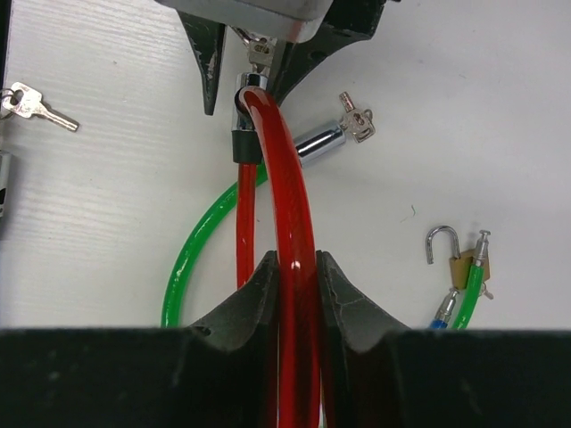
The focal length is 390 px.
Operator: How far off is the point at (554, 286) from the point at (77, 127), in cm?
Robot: Going straight from the point at (77, 127) to the point at (554, 286) covers 46.4 centimetres.
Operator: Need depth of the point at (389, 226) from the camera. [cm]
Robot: The camera sees the point at (389, 226) at a depth of 32.9 centimetres.
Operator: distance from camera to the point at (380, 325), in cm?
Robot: The range from the camera to the point at (380, 325) is 7.8 centimetres.
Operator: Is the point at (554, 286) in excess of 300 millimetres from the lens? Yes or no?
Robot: yes
